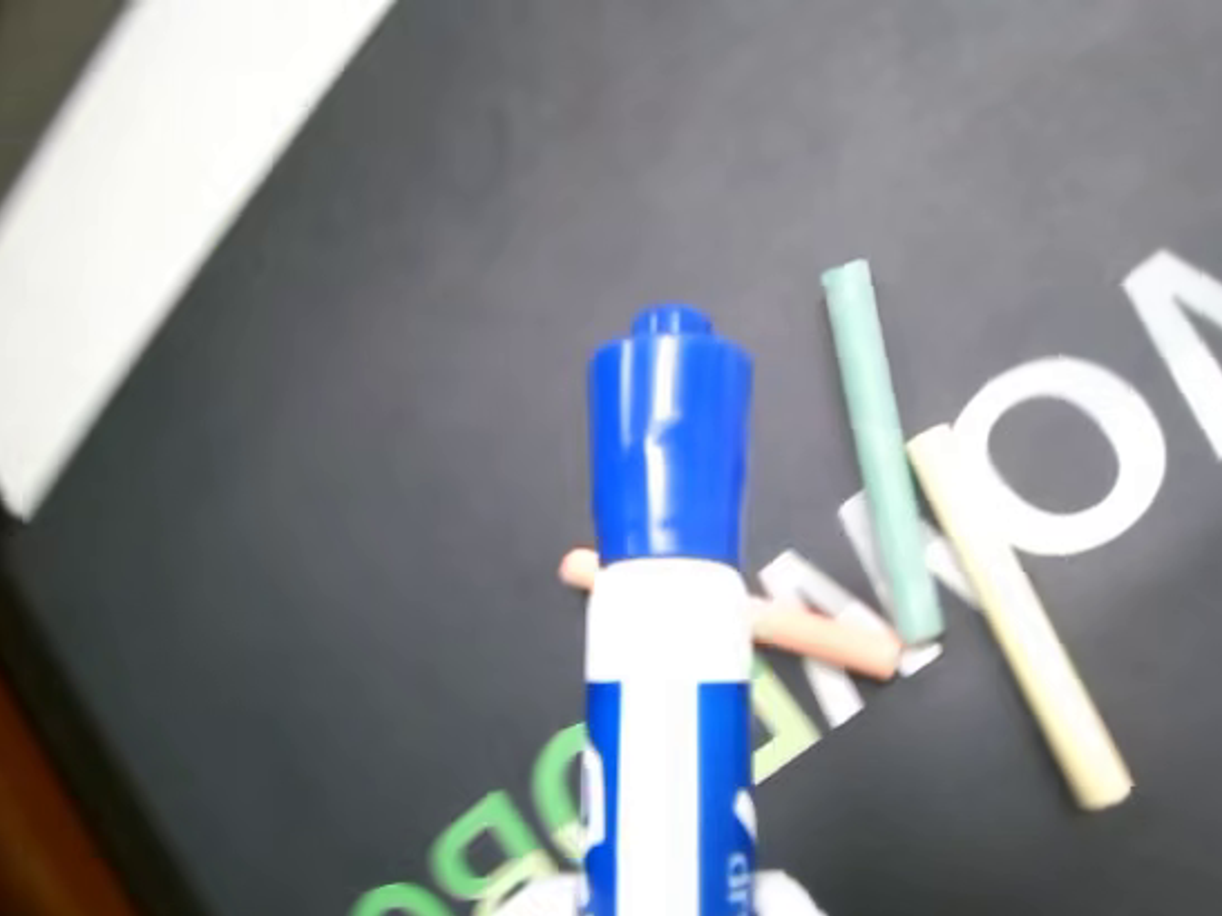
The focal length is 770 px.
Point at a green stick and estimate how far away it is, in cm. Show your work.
Position in the image: (881, 447)
Opposite edges: (842, 265), (922, 643)
Apparent span = sqrt((922 - 842)**2 + (643 - 265)**2) = 386 px
Physical span ~ 8.0 cm
Depth = focal length * physical span / apparent span = 770 * 8.0 / 386 = 16.0 cm
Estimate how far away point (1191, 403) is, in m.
0.15
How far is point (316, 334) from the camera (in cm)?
21.7
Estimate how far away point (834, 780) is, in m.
0.18
